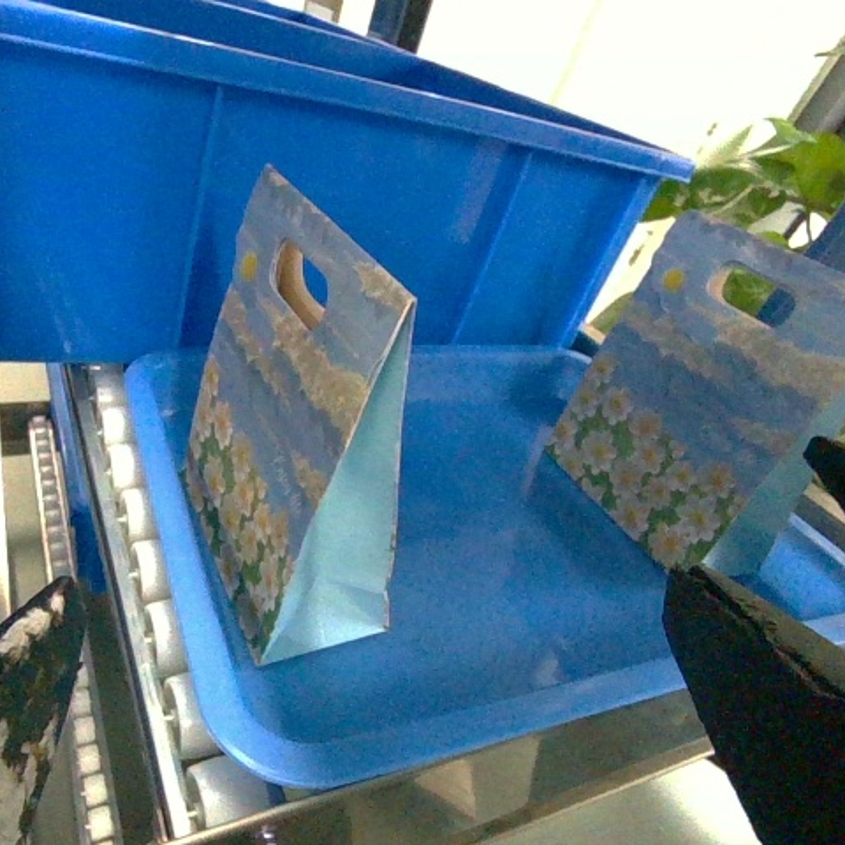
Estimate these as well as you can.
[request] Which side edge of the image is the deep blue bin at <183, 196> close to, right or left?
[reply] left
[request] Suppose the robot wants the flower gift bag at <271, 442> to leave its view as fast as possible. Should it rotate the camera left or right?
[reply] right
